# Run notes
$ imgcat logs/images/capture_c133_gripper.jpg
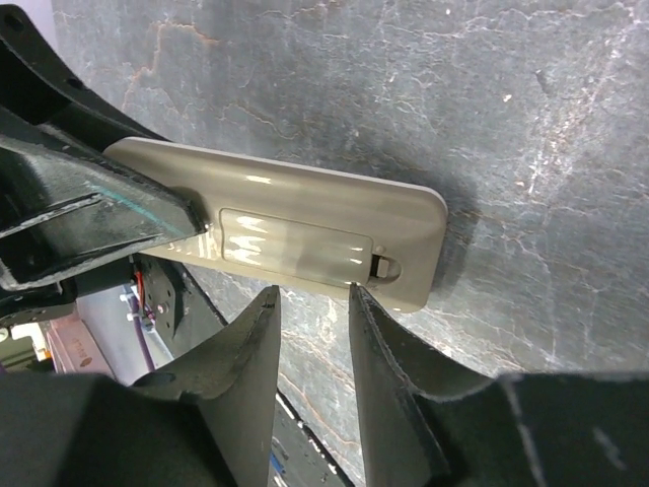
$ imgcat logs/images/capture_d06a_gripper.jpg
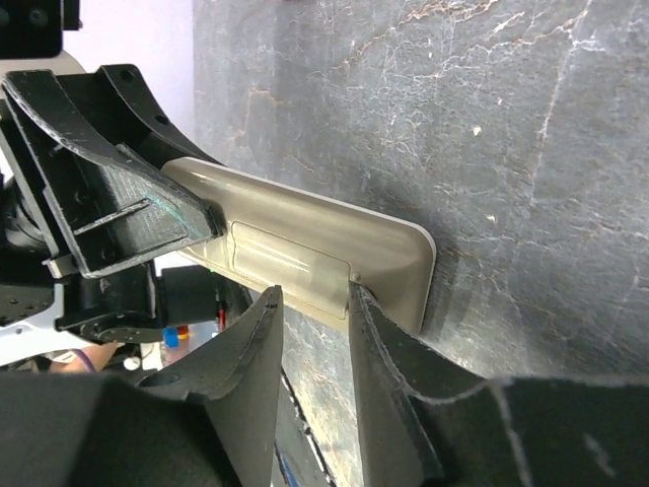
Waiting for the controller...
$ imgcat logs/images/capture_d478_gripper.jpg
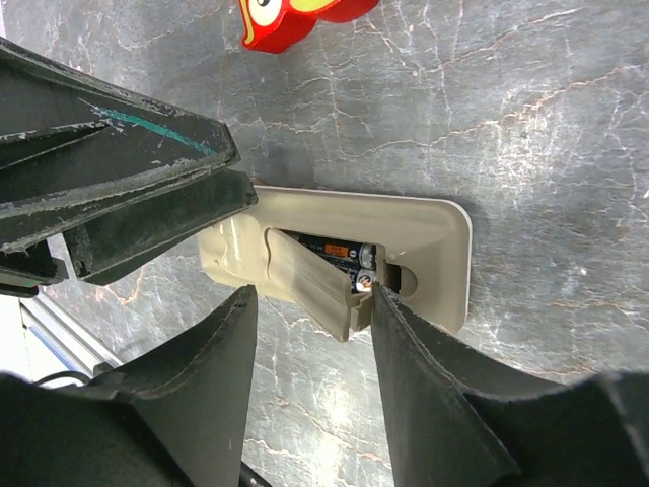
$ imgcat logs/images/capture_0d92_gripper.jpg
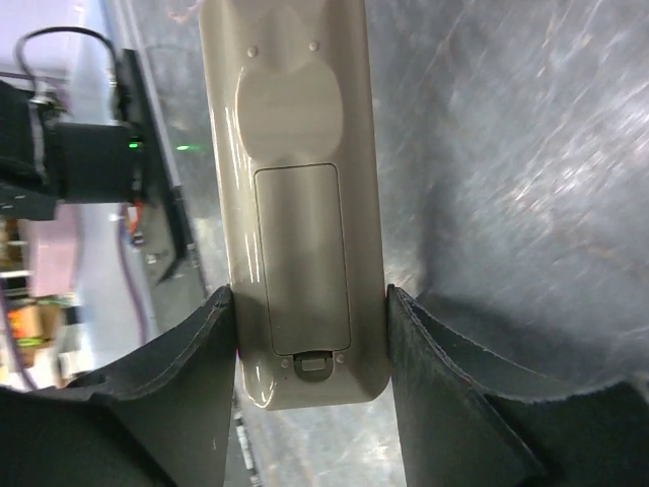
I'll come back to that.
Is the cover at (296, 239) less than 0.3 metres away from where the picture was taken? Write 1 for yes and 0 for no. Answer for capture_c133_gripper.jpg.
1
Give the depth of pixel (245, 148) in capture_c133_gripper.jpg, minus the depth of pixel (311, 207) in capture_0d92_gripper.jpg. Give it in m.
0.119 metres
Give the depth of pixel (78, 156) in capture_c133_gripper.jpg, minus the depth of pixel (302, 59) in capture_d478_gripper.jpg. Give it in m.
-0.031 metres
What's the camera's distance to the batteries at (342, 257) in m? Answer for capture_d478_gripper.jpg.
0.159 metres
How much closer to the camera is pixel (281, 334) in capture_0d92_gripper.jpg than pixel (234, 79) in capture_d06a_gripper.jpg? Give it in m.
0.246 metres
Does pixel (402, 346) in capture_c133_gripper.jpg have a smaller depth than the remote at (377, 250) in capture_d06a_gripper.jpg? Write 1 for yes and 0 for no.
1
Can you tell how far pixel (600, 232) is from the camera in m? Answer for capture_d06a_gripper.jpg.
0.098 metres
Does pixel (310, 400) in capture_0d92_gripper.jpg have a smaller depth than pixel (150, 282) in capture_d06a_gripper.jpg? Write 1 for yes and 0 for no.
1
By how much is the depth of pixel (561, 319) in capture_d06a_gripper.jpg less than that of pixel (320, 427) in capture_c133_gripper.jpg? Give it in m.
0.151 metres
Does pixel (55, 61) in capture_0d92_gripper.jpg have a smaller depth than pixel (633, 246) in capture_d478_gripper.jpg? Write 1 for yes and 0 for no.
0
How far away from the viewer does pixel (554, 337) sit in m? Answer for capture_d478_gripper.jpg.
0.141 metres
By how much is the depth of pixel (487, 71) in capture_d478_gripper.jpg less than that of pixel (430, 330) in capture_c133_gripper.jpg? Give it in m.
0.040 metres
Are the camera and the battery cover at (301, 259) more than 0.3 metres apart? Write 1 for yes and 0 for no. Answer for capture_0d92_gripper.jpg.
0
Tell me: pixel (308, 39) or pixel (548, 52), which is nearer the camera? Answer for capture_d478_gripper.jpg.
Pixel (548, 52)
